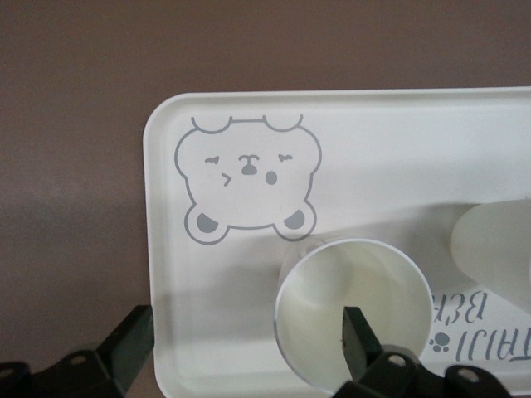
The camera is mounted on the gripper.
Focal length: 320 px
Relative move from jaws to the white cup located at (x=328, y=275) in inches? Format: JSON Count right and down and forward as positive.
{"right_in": 2.1, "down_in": -0.1, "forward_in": 2.7}
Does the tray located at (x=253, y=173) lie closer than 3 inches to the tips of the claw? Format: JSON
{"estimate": false}
